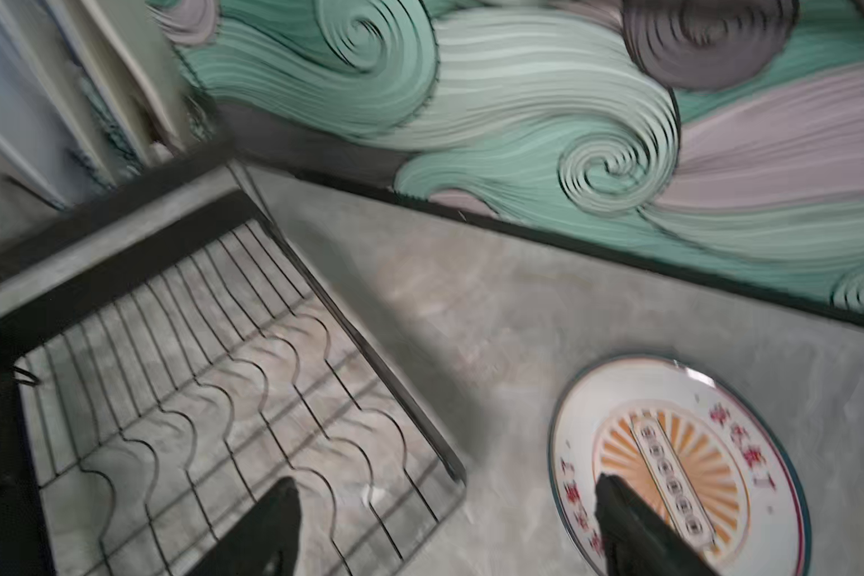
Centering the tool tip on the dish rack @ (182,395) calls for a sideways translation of 25.5cm left.
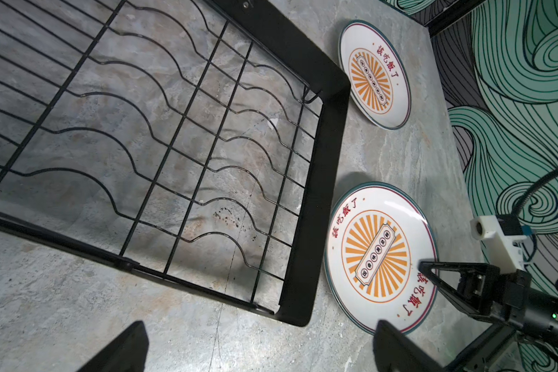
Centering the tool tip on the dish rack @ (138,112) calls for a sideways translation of 11.4cm left.
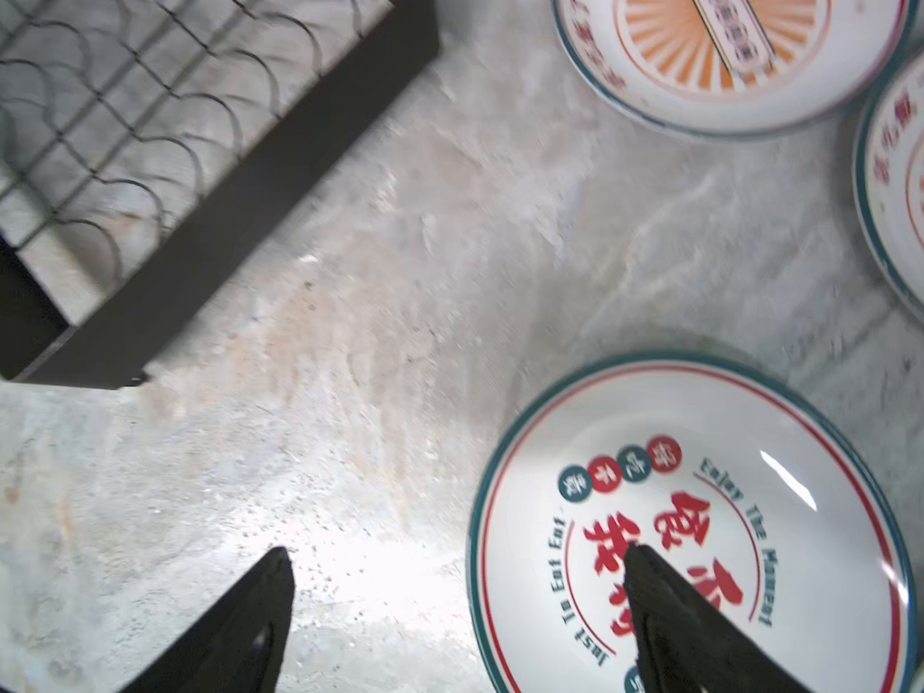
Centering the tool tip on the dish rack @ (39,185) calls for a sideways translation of 27.6cm left.
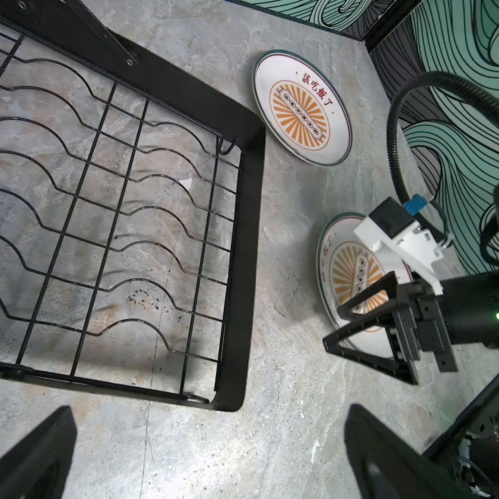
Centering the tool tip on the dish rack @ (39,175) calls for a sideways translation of 15.0cm left.
